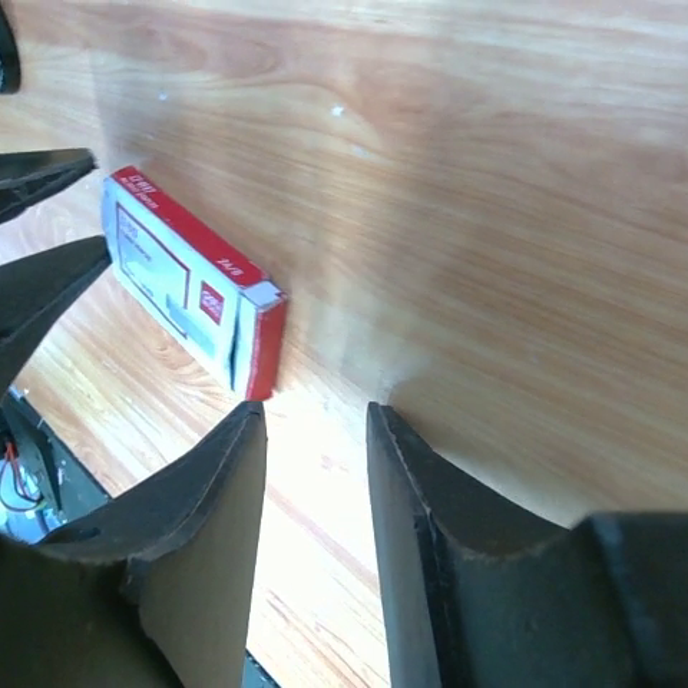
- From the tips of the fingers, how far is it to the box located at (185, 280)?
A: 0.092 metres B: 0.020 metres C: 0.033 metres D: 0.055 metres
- D
